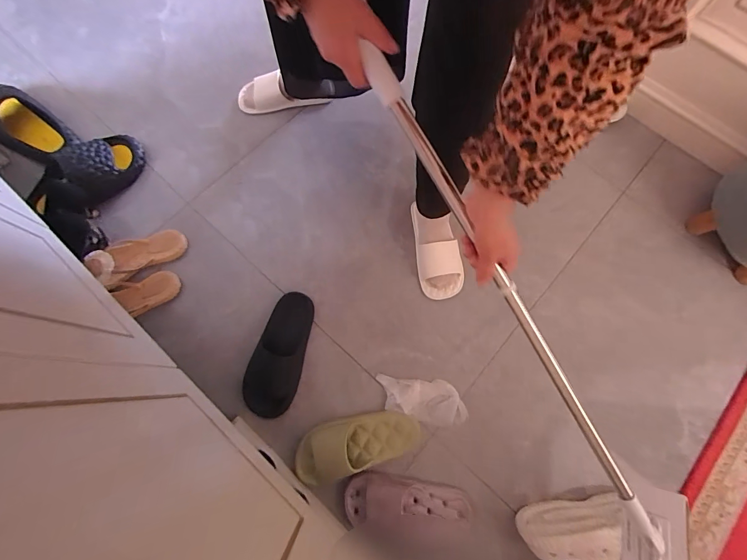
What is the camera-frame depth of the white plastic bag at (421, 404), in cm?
76.4
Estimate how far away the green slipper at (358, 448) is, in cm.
71.6
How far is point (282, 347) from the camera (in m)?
0.737
